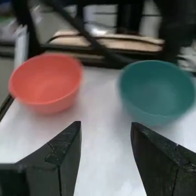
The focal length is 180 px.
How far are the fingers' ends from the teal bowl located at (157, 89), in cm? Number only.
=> 32.4
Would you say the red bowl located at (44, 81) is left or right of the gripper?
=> left
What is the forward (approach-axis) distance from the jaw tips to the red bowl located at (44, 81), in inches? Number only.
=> 12.8
